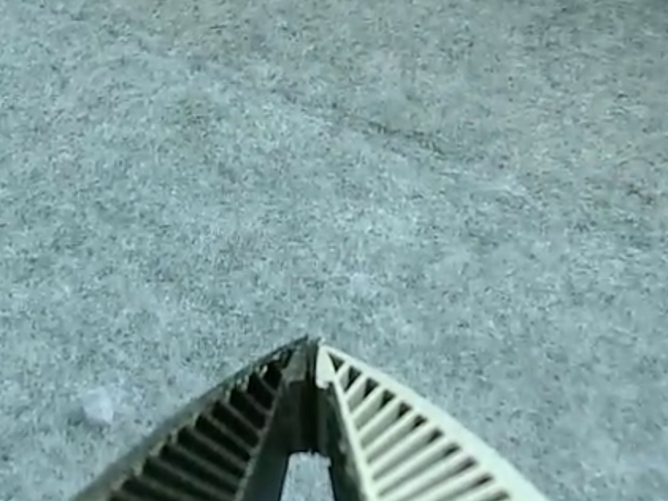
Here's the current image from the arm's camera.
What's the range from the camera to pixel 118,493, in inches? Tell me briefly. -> 3.5 inches or so.
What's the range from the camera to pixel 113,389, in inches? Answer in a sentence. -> The camera is 7.7 inches from pixel 113,389.
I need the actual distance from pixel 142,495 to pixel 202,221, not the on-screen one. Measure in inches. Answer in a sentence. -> That's roughly 5.4 inches.
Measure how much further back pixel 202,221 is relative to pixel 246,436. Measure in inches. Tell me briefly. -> by 4.5 inches
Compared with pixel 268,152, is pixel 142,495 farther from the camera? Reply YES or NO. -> NO
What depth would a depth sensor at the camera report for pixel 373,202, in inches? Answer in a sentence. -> The camera is 8.6 inches from pixel 373,202.
